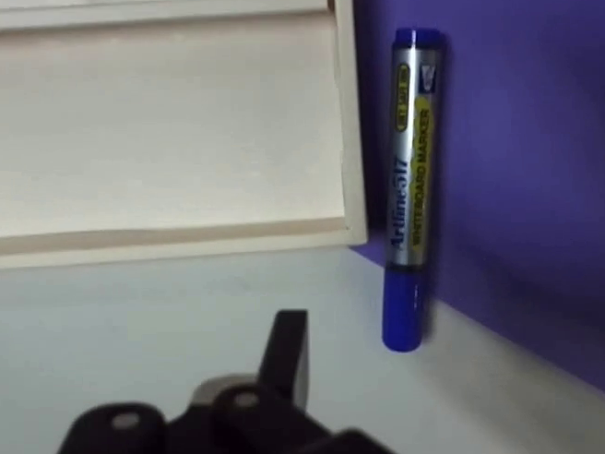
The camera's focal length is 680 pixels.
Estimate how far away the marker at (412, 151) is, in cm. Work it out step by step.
Real size ~ 13.2 cm
Opposite edges: (402, 352), (419, 29)
Size in the image = sqrt((419 - 402)**2 + (352 - 29)**2) = 323 px
Distance from the camera = focal length * real size / size in the image = 680 * 13.2 / 323 = 27.8 cm
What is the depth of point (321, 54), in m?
0.261
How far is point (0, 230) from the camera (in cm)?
28.1
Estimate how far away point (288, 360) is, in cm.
13.1
